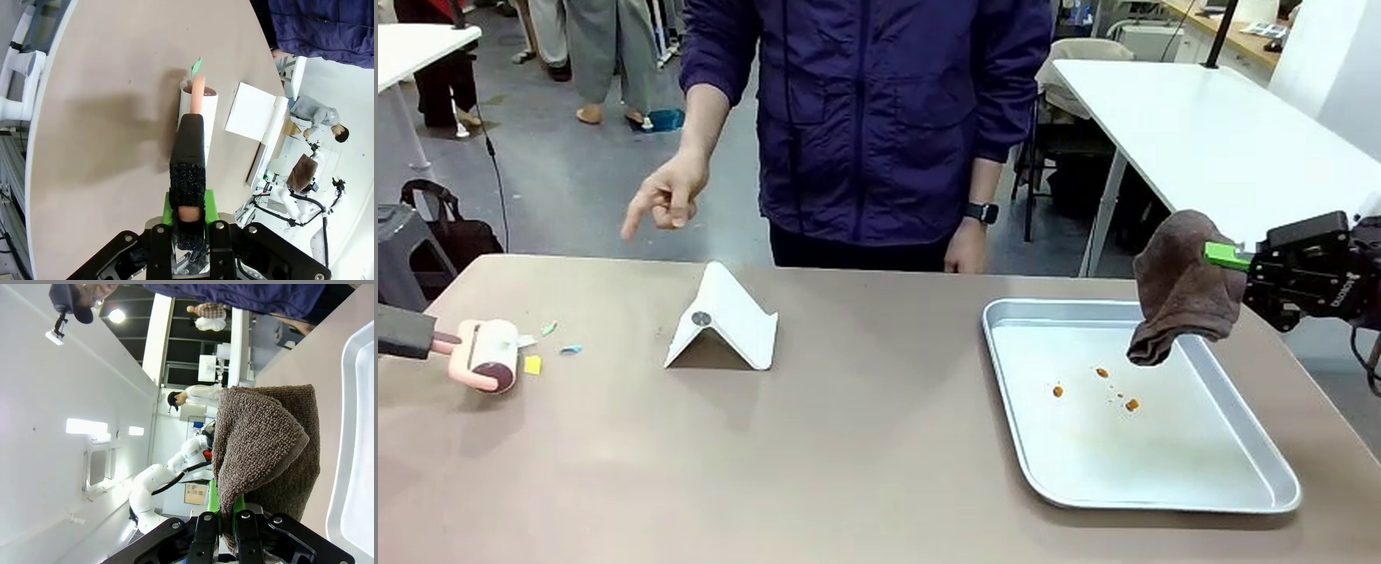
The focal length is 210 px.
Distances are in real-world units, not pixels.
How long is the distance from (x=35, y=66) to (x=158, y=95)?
174 millimetres

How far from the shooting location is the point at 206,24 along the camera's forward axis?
0.778ft

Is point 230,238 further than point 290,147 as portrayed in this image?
No

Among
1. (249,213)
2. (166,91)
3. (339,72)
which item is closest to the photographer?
(166,91)

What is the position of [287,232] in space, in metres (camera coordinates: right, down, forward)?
(1.792, 1.547, 3.464)

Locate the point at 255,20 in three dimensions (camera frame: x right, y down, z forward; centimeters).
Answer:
(12.7, -26.0, 35.1)

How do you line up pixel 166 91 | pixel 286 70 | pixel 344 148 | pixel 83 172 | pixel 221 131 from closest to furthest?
pixel 83 172 → pixel 166 91 → pixel 221 131 → pixel 286 70 → pixel 344 148

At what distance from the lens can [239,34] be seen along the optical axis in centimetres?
32.1

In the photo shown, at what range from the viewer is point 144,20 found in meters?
0.16

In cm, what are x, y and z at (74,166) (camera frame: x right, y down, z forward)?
(-10.1, 1.4, 16.2)

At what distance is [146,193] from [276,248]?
0.684ft

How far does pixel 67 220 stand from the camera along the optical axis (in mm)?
172

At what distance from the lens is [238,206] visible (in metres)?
0.94

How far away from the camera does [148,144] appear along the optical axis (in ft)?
0.78

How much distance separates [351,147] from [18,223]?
444.1cm

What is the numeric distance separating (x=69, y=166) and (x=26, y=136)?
31.01 inches

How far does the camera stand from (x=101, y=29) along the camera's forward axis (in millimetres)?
133

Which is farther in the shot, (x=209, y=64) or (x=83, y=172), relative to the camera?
(x=209, y=64)

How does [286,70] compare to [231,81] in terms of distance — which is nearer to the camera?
[231,81]

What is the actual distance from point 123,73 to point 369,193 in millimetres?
4307

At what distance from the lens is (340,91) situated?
318.6cm

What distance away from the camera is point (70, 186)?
0.16 metres

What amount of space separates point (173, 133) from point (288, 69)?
4.368 ft
